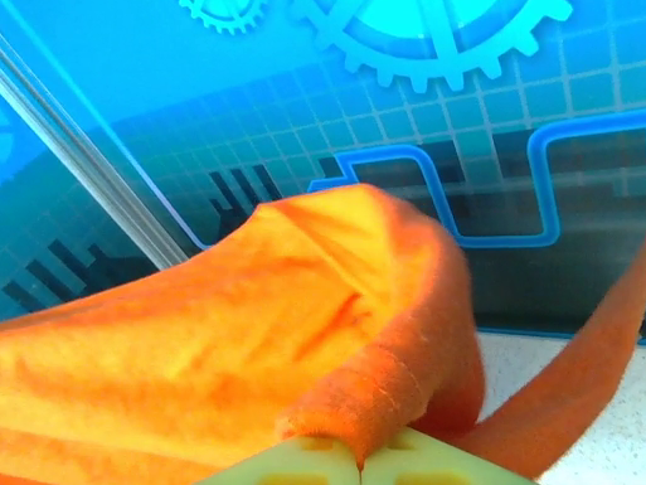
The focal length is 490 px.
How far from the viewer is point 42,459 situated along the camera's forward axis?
0.676ft

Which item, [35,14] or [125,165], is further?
[125,165]

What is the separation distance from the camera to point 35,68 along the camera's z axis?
733 millimetres

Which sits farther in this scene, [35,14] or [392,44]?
[35,14]

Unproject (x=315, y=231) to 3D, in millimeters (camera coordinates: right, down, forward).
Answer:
(-3, -5, 247)

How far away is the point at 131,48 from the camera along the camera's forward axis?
619 millimetres

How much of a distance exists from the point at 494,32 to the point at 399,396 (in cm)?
40.5

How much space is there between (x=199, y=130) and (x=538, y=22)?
1.435 ft

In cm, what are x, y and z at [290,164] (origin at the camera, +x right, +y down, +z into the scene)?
(-4.1, -9.9, 63.4)

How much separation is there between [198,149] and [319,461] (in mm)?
668

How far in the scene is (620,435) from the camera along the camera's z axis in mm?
484

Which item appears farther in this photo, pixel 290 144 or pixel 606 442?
pixel 290 144

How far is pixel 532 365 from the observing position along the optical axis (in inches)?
23.14

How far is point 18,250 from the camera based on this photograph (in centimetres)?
74.4

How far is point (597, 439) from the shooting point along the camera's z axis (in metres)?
0.491

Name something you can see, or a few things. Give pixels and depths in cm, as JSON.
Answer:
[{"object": "orange hem", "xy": [365, 401], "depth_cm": 8.0}]

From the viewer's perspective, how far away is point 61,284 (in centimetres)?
79.0

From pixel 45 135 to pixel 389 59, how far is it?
566 millimetres
